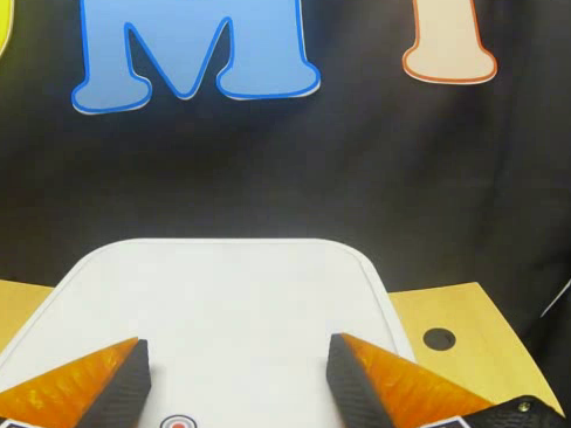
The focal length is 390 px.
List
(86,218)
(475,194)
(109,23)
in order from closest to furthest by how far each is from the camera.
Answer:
(109,23)
(86,218)
(475,194)

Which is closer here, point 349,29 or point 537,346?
point 349,29

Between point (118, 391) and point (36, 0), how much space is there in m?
0.54

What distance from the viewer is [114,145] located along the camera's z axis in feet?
1.50

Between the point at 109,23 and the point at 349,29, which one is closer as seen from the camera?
the point at 109,23

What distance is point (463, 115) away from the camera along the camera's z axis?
520mm

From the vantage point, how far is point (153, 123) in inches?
17.79

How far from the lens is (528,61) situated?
486 millimetres

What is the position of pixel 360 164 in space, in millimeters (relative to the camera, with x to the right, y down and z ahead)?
(110, -79, 530)

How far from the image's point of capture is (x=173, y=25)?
1.291ft

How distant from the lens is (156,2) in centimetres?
37.6

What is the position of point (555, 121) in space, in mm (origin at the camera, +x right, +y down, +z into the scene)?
(487, -172, 524)

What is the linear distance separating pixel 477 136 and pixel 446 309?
0.33m

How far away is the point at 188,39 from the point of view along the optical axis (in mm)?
405

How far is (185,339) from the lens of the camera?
6.99 inches

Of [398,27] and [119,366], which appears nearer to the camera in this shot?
[119,366]

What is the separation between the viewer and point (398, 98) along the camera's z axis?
1.629 ft

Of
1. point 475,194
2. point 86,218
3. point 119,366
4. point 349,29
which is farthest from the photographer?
point 475,194

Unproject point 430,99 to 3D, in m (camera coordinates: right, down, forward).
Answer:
(0.217, -0.185, 0.503)

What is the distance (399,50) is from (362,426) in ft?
1.68

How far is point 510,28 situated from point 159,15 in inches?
21.31

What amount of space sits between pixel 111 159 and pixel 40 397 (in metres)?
0.44

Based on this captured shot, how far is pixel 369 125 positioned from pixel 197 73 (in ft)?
0.81
